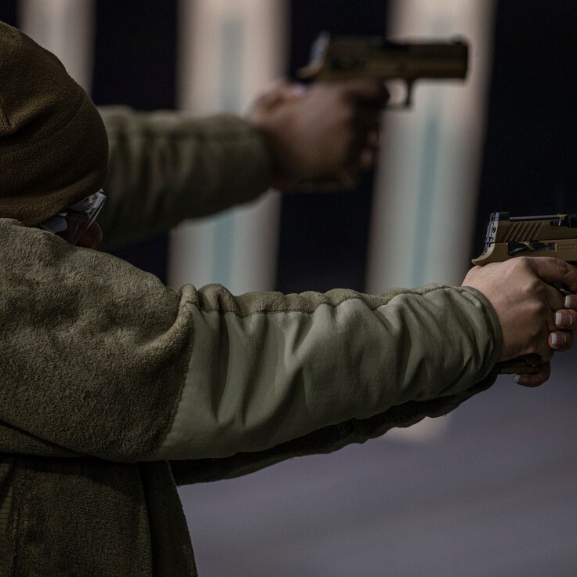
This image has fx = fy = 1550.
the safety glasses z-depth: 150 centimetres
